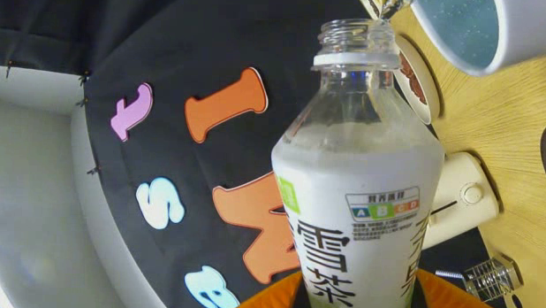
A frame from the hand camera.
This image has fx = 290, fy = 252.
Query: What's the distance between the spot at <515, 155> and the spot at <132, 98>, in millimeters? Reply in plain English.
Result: A string stretched from the spot at <515, 155> to the spot at <132, 98> would measure 1274 mm.
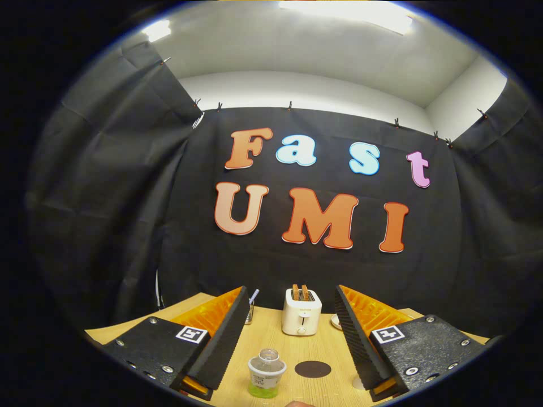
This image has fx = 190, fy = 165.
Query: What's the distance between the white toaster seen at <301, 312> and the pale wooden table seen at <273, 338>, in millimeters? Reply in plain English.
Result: A string stretched from the white toaster seen at <301, 312> to the pale wooden table seen at <273, 338> would measure 139 mm.
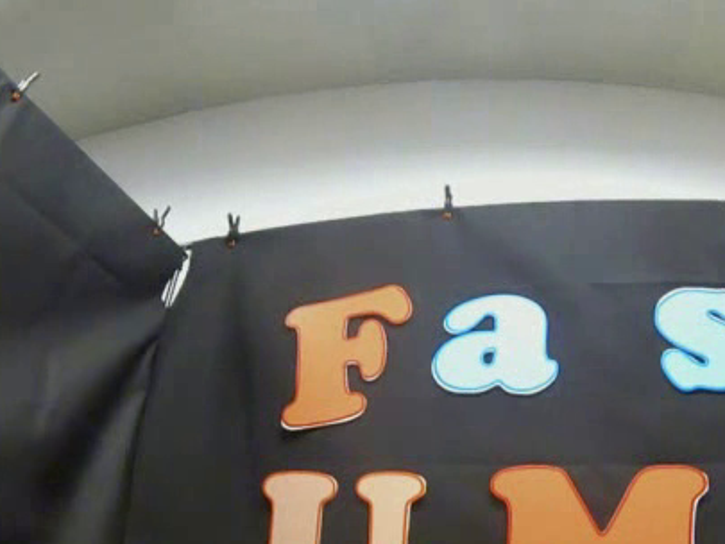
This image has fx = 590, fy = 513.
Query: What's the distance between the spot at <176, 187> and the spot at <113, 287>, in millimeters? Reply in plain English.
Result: A string stretched from the spot at <176, 187> to the spot at <113, 287> would measure 1157 mm.
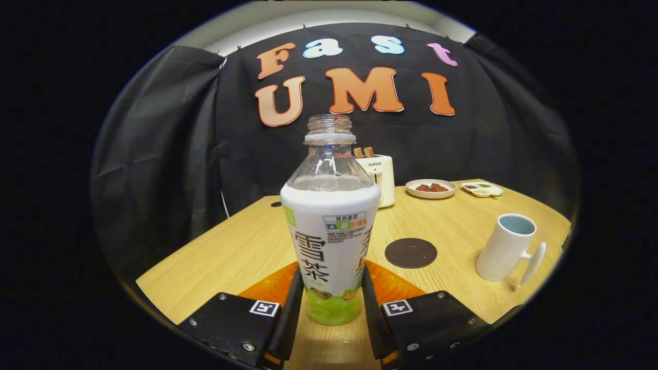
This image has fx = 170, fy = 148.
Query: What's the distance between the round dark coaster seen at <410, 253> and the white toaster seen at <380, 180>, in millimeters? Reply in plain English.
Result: A string stretched from the round dark coaster seen at <410, 253> to the white toaster seen at <380, 180> would measure 242 mm.
